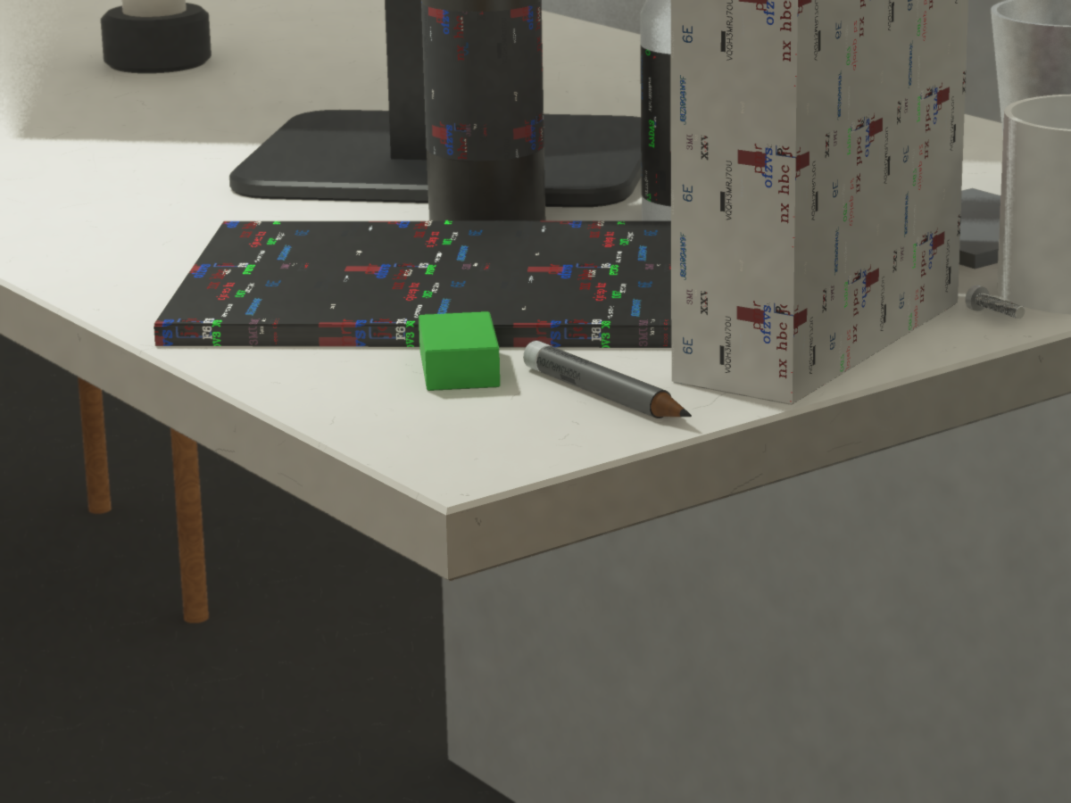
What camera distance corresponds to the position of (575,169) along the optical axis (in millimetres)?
1411

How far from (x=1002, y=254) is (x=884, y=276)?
3.94 inches

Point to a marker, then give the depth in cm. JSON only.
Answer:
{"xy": [602, 381], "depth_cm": 108.7}

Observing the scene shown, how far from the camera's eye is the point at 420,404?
3.580 feet

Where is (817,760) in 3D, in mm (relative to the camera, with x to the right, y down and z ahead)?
(233, 298, 2181)

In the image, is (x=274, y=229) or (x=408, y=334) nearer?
(x=408, y=334)

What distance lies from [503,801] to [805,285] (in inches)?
62.53

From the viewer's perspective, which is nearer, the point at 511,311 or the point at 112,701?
the point at 511,311

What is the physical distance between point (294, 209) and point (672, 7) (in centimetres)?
38.0

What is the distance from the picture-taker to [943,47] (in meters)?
1.15

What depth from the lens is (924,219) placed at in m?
1.16

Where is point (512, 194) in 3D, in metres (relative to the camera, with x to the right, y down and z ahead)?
(-0.011, -0.104, 1.322)

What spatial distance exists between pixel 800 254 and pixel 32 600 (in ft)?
7.06

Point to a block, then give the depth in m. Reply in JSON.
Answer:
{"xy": [459, 351], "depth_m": 1.102}

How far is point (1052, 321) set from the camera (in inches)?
46.43

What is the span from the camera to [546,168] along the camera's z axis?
4.646 feet

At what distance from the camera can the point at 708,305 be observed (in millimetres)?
1089

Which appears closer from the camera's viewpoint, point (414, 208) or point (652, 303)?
point (652, 303)

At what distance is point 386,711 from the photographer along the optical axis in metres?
2.79
